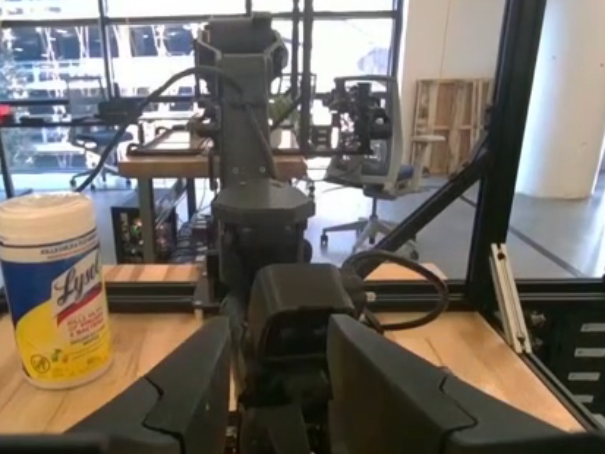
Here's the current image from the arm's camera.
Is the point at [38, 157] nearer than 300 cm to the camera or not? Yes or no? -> No
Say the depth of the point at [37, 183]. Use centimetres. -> Depth: 438.7 cm.
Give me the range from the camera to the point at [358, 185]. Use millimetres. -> I'd say 3070 mm.
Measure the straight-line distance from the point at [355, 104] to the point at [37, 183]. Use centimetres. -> Approximately 350.0 cm.
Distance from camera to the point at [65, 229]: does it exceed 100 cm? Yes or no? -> No
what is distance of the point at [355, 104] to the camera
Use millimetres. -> Roughly 2371 mm.
